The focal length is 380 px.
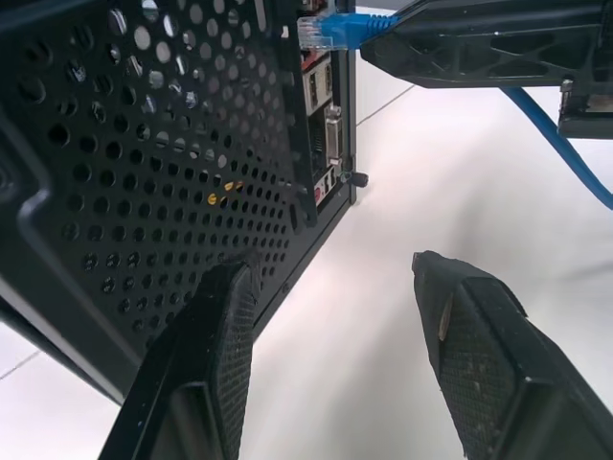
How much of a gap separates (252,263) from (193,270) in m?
0.037

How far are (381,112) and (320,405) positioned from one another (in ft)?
0.910

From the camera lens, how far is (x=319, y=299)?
0.218m

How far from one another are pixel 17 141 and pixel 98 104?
0.021 metres

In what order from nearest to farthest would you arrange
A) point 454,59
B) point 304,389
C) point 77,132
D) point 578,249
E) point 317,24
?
point 77,132 → point 454,59 → point 317,24 → point 304,389 → point 578,249

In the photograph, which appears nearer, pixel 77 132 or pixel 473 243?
pixel 77 132

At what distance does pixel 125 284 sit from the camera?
113 mm

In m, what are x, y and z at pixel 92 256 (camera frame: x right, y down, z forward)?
(-0.058, 0.006, 0.101)

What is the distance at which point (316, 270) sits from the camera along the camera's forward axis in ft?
0.767

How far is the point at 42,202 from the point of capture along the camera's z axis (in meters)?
0.086

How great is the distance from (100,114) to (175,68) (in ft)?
0.093

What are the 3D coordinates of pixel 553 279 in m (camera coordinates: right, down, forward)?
(0.137, 0.026, 0.207)

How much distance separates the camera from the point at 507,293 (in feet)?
0.232

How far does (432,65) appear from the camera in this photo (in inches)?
4.74

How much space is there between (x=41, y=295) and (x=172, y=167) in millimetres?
51

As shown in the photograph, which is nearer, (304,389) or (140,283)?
(140,283)

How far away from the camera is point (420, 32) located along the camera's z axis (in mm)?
117

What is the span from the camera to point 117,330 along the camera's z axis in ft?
0.379

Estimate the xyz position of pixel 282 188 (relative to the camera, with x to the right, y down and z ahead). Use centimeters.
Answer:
(-1.2, -2.2, 18.3)

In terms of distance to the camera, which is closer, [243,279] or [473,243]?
[243,279]

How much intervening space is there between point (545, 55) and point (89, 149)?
0.123 metres

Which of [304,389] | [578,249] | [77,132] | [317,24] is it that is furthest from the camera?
[578,249]

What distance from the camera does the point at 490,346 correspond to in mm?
62
